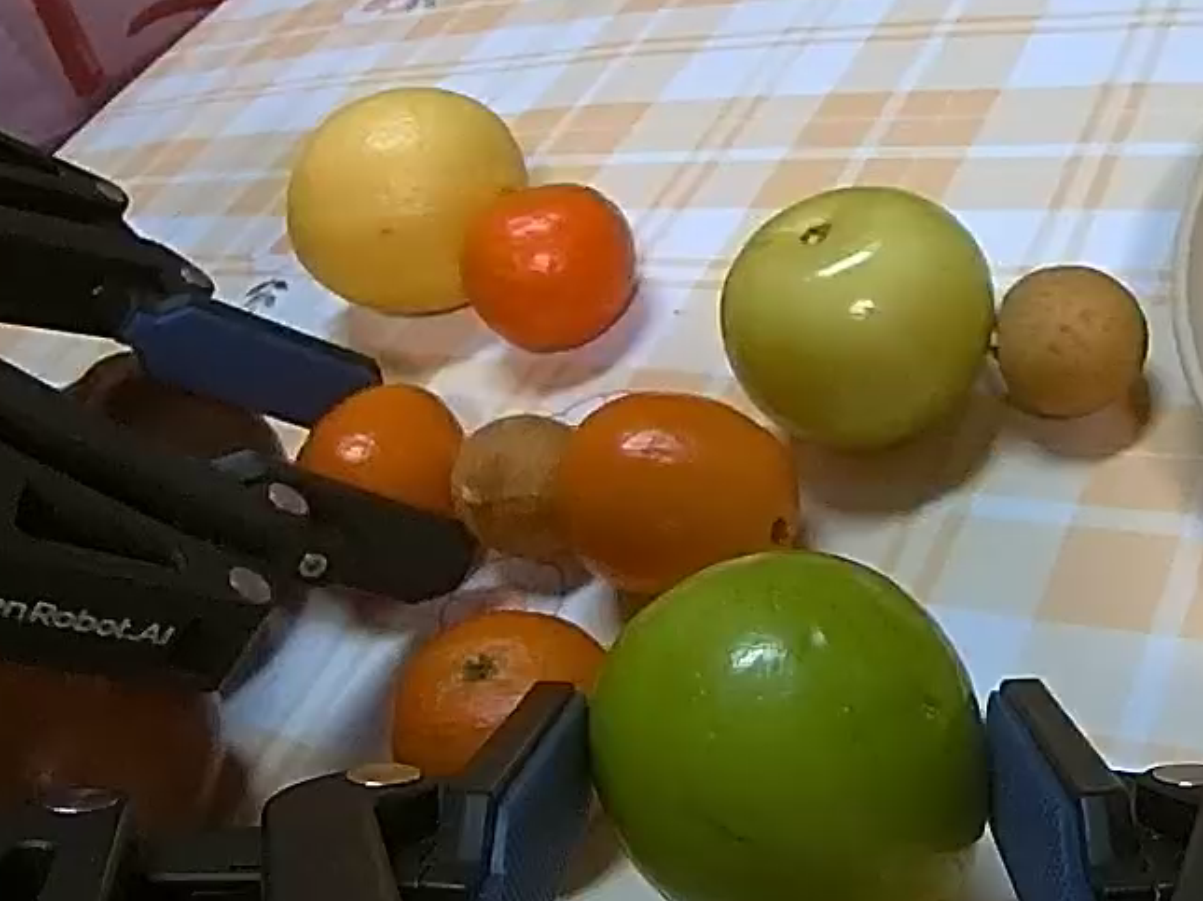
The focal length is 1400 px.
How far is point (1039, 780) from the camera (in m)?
0.114
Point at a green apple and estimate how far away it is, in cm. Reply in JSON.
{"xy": [786, 741], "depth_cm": 12.5}
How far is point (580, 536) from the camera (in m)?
0.232
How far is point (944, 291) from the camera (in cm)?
23.3
